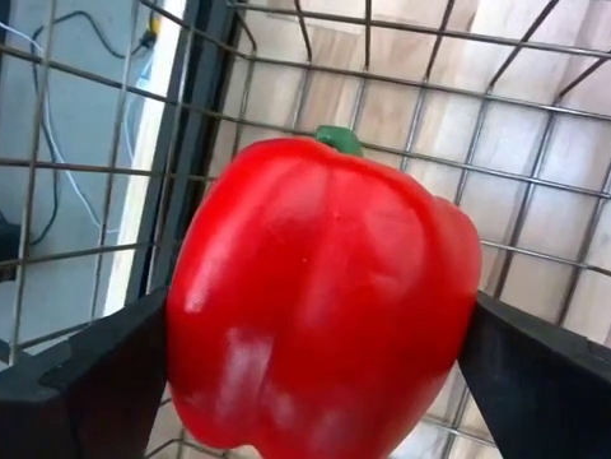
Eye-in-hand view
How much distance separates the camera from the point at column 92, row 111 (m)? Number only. 1.059
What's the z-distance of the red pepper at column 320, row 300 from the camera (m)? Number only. 0.083
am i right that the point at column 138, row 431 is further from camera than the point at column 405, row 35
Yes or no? no
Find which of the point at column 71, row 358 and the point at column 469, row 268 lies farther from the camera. point at column 469, row 268
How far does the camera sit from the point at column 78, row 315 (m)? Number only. 1.212
